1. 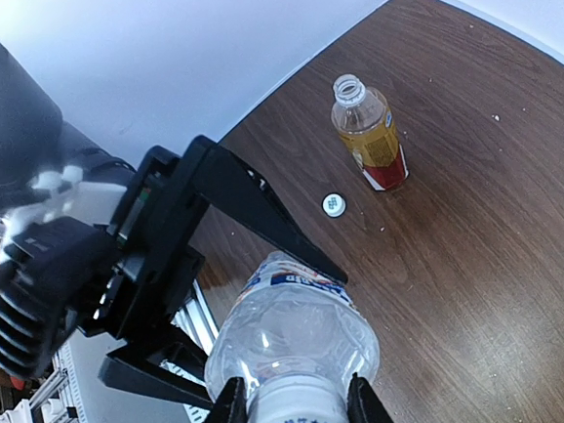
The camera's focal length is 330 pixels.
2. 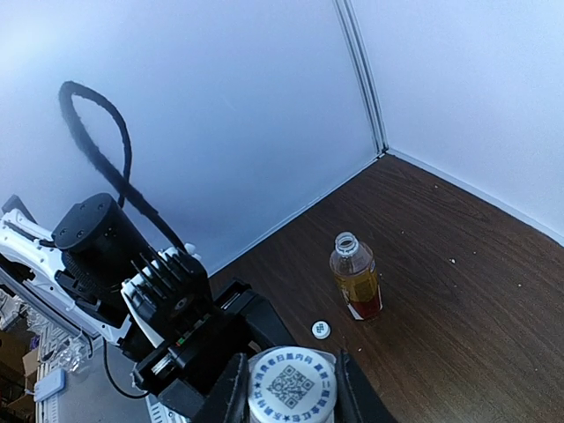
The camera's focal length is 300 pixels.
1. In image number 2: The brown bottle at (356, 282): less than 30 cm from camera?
nope
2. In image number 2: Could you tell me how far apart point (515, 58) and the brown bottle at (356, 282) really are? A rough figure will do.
45 cm
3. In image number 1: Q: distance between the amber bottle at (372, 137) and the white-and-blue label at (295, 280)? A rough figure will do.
25 cm
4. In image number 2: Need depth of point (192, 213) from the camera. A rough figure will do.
66 cm
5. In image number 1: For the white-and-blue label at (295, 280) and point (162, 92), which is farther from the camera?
point (162, 92)
